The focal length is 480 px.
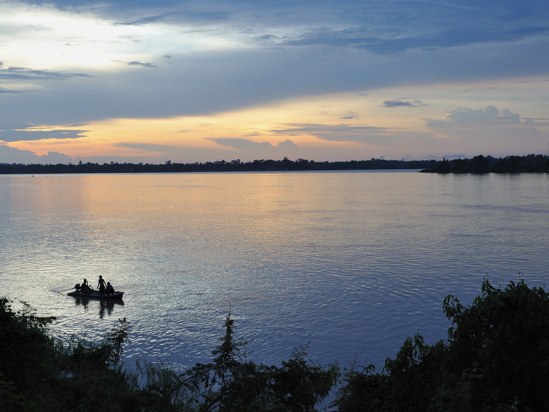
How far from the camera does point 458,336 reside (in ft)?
35.9

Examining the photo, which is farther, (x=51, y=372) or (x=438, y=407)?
(x=51, y=372)

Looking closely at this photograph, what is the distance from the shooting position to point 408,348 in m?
11.6

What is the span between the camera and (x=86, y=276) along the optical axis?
40546 millimetres

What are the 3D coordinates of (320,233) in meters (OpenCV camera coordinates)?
(5.79, 3.52, 60.27)

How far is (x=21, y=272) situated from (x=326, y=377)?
36.3m

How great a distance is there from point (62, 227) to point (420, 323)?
5787 centimetres

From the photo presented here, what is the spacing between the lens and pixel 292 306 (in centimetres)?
3156

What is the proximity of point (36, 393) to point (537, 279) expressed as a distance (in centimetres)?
3418

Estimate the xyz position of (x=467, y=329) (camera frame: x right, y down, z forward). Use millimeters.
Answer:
(4324, 2758, 10625)

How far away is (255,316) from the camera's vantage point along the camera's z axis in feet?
97.2

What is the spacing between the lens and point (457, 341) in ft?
35.7

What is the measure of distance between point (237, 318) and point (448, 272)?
18671 mm

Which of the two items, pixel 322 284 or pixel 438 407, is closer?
pixel 438 407

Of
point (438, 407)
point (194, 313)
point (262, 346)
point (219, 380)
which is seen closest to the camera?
point (438, 407)

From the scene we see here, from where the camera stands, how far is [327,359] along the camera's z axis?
2323 cm

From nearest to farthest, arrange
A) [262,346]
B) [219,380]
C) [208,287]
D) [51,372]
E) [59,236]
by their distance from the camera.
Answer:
[51,372] < [219,380] < [262,346] < [208,287] < [59,236]

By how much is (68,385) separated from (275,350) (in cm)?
1136

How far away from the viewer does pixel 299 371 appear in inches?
519

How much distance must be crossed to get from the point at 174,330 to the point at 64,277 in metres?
17.2

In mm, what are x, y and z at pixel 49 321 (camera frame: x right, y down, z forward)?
(-9972, 5115, 21456)

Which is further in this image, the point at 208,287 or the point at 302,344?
the point at 208,287

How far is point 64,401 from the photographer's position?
13.6 m
